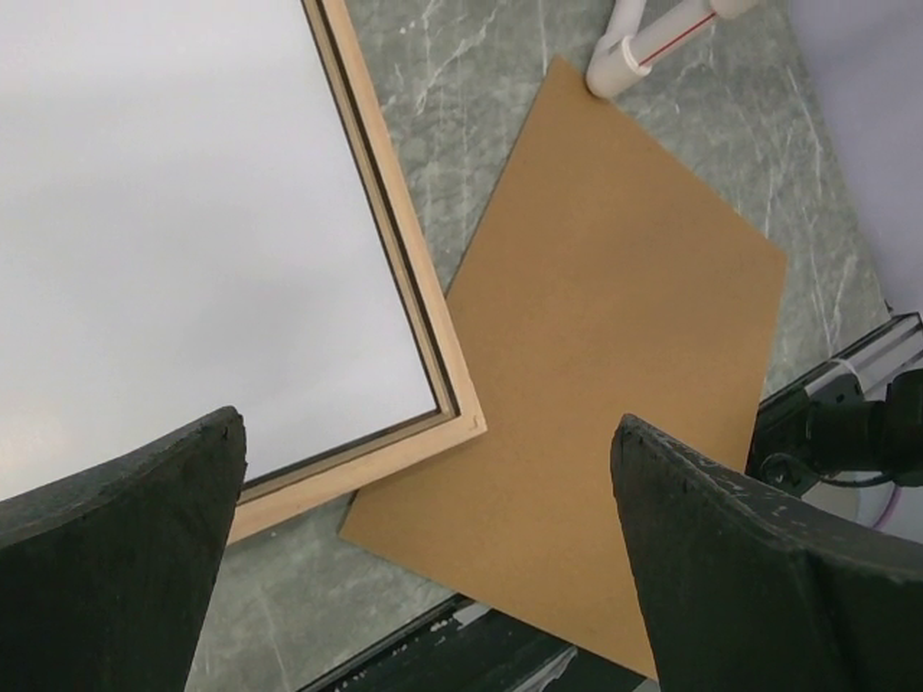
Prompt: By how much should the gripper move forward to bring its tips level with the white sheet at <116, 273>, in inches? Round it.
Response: approximately 6 in

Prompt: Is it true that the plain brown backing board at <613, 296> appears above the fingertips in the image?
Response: yes

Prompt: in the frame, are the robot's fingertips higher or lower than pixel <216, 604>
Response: higher

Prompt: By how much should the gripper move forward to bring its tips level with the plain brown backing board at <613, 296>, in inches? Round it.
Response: approximately 10 in

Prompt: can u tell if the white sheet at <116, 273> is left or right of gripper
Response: left

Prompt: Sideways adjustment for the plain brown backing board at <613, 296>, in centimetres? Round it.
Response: right 13 cm

